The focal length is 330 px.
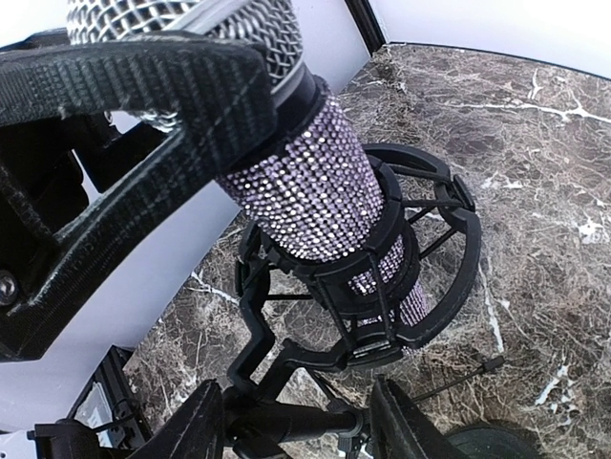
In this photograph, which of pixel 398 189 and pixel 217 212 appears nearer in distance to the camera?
pixel 398 189

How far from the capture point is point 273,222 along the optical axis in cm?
8.8

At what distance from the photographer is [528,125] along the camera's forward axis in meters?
0.30

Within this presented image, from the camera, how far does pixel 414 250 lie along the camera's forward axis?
0.11m

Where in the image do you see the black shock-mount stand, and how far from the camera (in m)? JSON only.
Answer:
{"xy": [434, 288], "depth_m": 0.274}

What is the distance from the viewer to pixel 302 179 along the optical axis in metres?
0.08

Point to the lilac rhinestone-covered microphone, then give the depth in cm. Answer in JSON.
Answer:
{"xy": [305, 183], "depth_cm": 7.9}

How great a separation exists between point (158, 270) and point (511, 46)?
0.64 m

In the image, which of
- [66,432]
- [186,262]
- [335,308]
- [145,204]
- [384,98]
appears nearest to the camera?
[145,204]

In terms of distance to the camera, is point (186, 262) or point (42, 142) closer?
point (42, 142)

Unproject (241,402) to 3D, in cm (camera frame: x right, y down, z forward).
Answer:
(-1.9, 5.9, 10.1)

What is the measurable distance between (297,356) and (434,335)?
0.04 meters

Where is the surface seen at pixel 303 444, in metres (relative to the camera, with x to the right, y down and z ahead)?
(0.006, 0.193, 0.253)

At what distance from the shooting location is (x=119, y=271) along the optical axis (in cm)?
42.4

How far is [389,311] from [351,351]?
1.9 cm

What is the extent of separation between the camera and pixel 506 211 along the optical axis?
0.27m

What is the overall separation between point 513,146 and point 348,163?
1.045 ft

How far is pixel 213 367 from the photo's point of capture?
13.58 inches

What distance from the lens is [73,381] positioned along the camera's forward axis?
424 millimetres
